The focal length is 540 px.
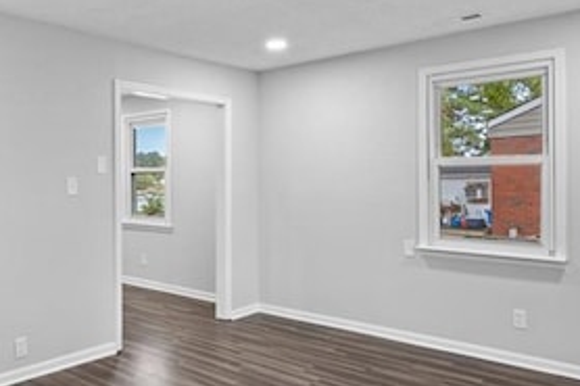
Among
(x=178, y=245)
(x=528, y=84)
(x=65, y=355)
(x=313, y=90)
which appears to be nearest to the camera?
(x=65, y=355)

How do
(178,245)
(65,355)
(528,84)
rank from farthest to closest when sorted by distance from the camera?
(178,245) > (528,84) > (65,355)

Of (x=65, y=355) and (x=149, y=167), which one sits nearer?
(x=65, y=355)

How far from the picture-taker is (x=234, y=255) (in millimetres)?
5341

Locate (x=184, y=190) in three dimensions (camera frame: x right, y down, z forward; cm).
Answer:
(-127, -3, 614)

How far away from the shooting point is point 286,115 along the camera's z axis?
213 inches

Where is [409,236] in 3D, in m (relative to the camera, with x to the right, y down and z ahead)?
(0.91, 0.34, 4.76)

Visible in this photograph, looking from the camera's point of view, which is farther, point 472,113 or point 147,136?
point 147,136

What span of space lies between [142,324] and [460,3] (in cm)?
366

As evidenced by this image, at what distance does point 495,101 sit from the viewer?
4.53 meters

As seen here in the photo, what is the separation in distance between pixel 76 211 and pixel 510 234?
3277 mm

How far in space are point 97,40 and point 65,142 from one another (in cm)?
85

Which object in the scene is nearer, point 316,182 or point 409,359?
point 409,359

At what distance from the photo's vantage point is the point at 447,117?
15.4 ft

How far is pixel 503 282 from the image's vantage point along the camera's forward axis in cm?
441

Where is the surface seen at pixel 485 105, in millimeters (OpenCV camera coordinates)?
(1435, -698, 4561)

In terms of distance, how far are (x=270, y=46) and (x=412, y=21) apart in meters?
1.13

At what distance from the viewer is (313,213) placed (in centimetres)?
526

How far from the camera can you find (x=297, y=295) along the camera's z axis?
541cm

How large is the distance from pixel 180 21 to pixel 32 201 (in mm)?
1638

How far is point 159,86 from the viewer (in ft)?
14.6

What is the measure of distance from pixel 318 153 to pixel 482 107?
4.63ft

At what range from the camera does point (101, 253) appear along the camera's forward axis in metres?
3.98
